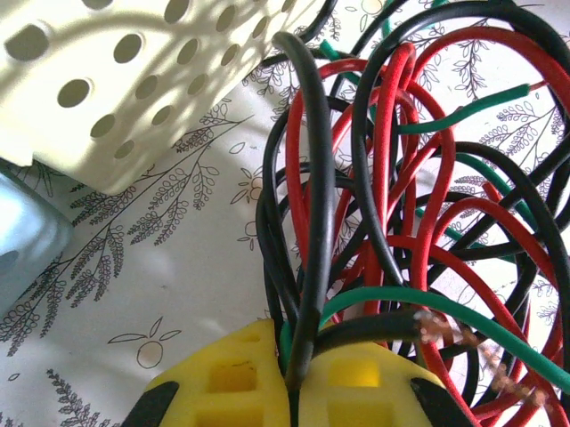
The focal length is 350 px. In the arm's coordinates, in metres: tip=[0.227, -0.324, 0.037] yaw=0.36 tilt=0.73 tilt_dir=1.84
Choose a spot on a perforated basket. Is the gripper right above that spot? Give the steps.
Perforated basket: pixel (108, 79)
Going straight down, the gripper lands at: (289, 335)
Gap right in the picture ≈ -0.043 m
Gap up in the picture ≈ 0.058 m
Picture right, in the arm's axes = (cos(yaw), sin(yaw)) = (cos(0.36), sin(0.36)) = (0.936, 0.352)
Picture up, in the arm's axes = (-sin(yaw), cos(yaw)) = (-0.352, 0.936)
Move = gap right × picture right + gap up × picture up = -0.043 × (0.936, 0.352) + 0.058 × (-0.352, 0.936) = (-0.061, 0.039) m
New position = tip + move = (0.227, -0.324) + (-0.061, 0.039) = (0.166, -0.285) m
Distance to move = √((-0.061)² + 0.039²) = 0.072 m
Lined up (within 0.02 m)? 0.072 ≥ 0.02, so no
